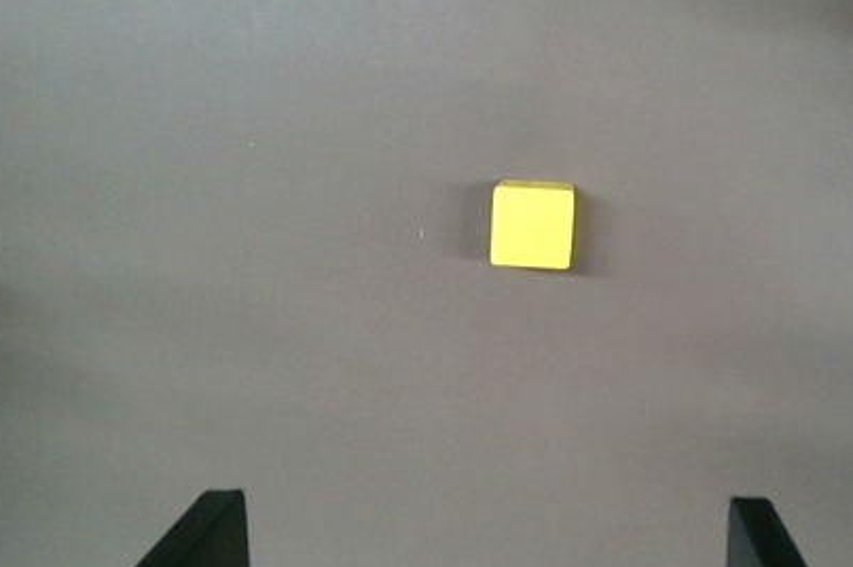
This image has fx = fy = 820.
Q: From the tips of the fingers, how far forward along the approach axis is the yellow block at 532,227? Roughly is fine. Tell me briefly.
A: Approximately 0.34 m.
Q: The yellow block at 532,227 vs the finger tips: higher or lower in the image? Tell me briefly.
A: In the image, the yellow block at 532,227 appears higher than the finger tips.
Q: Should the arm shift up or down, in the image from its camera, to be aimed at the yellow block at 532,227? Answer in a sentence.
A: Camera frame says up.
